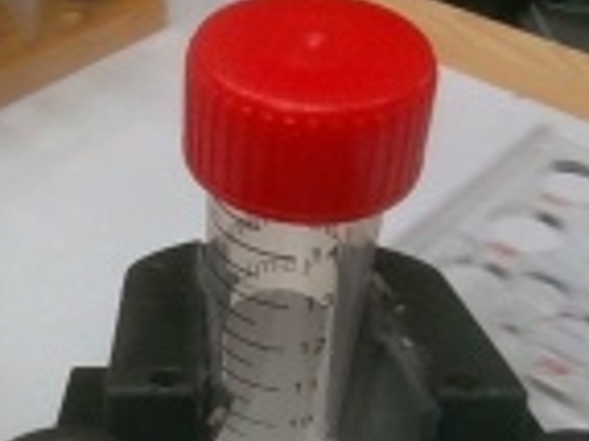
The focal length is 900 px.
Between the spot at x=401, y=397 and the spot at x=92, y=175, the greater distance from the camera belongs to the spot at x=92, y=175.
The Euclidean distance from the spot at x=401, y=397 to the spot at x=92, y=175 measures 27 centimetres.
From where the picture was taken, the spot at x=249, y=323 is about 7 centimetres away.
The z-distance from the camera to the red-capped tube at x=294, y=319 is 7 centimetres.
